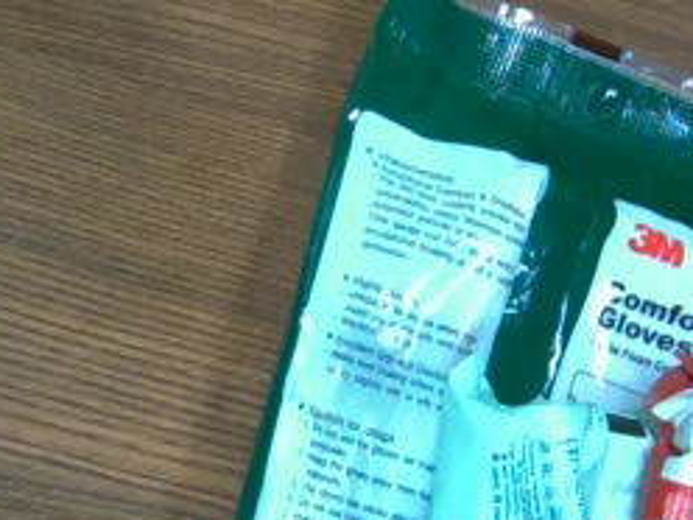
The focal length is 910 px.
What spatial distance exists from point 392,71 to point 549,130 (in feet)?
0.148

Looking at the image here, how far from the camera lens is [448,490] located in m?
0.219

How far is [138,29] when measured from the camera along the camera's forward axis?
0.776ft

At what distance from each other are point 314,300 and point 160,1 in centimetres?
9.1

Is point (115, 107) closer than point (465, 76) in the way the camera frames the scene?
Yes

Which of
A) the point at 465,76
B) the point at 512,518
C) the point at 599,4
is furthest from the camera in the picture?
the point at 599,4

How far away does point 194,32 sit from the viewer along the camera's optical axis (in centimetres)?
24.2

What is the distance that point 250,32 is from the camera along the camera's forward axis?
0.814 ft

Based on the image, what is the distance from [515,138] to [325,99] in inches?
1.99

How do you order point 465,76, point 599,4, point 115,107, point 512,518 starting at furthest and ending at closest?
point 599,4 > point 465,76 > point 115,107 > point 512,518

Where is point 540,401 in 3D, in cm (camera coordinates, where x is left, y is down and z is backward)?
(-4.7, 3.6, -24.4)

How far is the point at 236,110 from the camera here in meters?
0.243

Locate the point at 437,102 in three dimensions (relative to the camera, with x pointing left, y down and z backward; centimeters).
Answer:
(-2.2, -4.1, -24.9)

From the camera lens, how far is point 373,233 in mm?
234

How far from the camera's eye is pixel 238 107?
243 mm

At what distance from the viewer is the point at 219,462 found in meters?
0.228

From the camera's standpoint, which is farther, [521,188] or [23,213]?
[521,188]

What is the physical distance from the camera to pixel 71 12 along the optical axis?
0.231 metres

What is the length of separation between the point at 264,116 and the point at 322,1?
0.125ft

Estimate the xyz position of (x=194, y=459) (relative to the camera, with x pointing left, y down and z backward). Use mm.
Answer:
(38, 50, -226)

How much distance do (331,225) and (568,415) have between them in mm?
70

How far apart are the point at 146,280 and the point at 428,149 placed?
0.080 m

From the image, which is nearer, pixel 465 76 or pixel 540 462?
pixel 540 462
